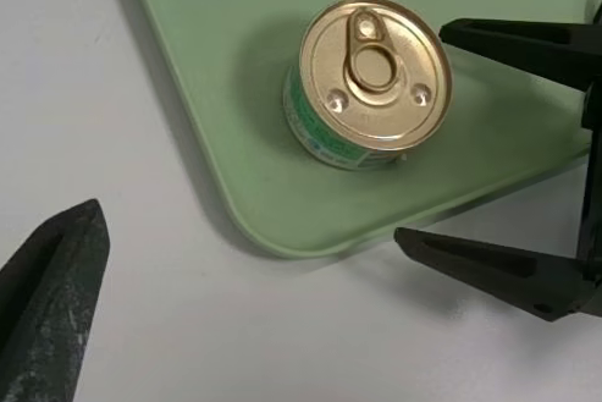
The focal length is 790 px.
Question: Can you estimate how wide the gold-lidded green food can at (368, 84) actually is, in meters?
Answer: 0.06 meters.

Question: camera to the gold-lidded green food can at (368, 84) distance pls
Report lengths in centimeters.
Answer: 31 centimeters.

